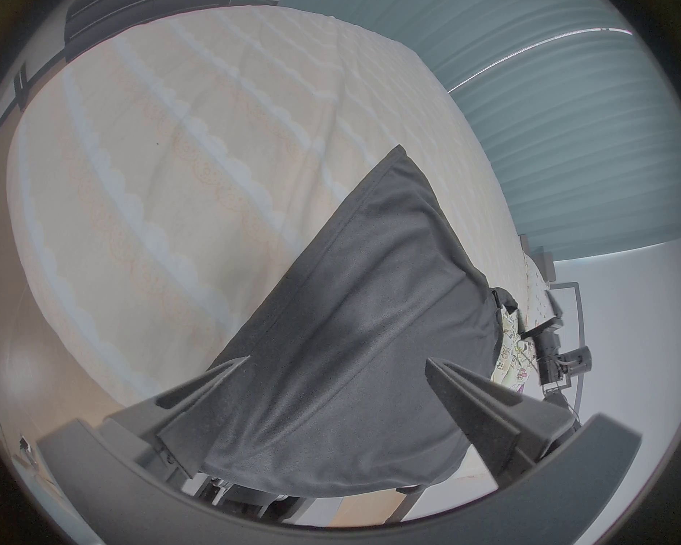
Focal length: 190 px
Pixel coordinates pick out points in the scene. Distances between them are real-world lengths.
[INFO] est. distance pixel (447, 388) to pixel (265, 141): 20.8 centimeters
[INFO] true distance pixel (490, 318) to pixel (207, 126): 55.9 centimeters
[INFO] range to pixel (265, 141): 13.3 centimeters
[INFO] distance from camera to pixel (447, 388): 7.0 centimeters
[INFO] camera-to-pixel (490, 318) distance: 35.7 centimeters
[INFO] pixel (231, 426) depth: 9.5 centimeters
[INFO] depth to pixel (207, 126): 10.6 centimeters
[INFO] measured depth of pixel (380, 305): 17.6 centimeters
